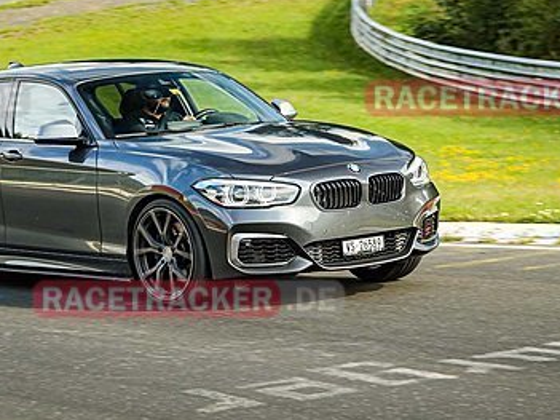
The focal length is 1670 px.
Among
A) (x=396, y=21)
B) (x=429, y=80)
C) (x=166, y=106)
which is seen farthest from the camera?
(x=396, y=21)

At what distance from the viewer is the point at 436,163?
2138 centimetres

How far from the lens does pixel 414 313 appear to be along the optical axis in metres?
10.6

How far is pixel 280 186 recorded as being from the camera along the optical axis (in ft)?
35.4

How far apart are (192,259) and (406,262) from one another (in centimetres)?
170

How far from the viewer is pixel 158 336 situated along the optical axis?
10197 mm

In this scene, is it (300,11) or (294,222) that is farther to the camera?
(300,11)

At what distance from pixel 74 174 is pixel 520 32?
22.5 m

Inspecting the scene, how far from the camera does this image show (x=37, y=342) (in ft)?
33.5

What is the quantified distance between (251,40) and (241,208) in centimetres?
2843

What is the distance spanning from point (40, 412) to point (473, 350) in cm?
253

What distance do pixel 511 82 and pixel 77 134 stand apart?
18.9 metres

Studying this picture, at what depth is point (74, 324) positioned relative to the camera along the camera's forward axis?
10776 mm

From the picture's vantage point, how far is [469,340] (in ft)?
31.8

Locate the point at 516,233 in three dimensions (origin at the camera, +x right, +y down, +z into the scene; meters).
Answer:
(2.01, 0.20, 14.41)

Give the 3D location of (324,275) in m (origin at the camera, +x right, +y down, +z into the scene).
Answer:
(0.33, 0.48, 12.43)

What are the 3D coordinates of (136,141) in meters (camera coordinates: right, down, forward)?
(-1.00, -0.48, 11.59)

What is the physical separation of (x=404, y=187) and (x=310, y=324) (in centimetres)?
146

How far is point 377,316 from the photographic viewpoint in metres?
10.5

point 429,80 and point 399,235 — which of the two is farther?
point 429,80

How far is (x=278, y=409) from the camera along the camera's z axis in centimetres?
815

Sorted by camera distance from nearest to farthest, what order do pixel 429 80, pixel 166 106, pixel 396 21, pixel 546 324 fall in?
pixel 546 324 → pixel 166 106 → pixel 429 80 → pixel 396 21

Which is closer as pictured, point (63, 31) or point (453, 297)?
point (453, 297)
